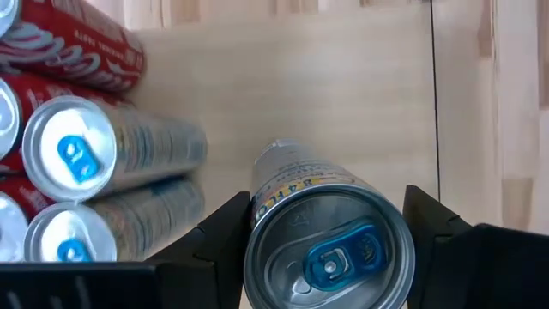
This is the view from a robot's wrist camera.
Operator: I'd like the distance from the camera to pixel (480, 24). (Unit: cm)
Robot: 28.5 cm
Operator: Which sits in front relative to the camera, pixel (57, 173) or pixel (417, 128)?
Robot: pixel (57, 173)
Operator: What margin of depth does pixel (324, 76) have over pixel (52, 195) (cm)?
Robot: 12.0 cm
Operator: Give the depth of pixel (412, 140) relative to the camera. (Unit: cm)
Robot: 25.6 cm
